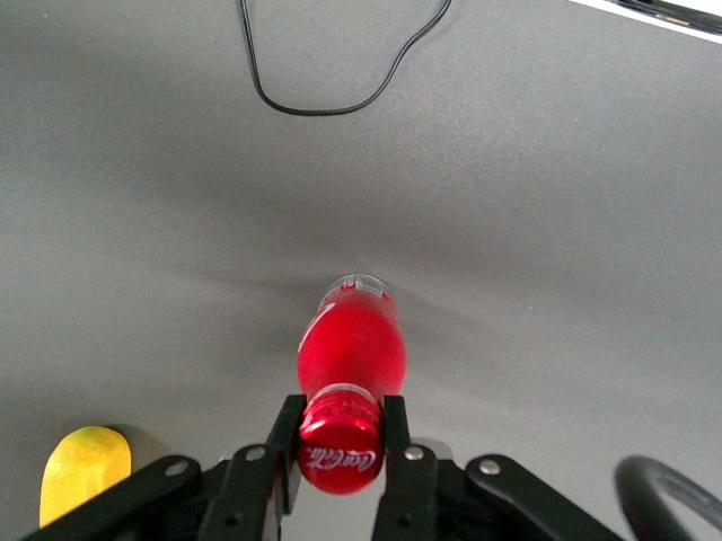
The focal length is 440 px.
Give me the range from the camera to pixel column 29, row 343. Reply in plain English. The distance between the lens and pixel column 29, row 343 is 11.8 in.
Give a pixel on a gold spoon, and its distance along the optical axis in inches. I don't see any gold spoon in this image.
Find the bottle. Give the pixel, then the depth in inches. column 351, row 355, 6.8 in
